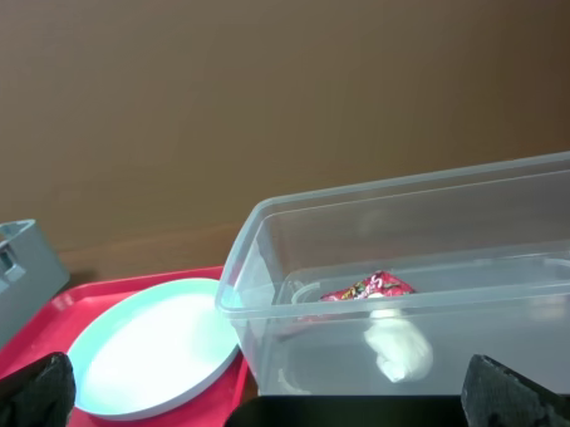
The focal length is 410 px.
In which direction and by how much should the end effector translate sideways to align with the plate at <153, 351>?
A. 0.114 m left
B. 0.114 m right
A
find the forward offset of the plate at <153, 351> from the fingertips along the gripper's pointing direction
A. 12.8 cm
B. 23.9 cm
B
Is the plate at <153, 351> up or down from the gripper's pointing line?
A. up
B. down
B
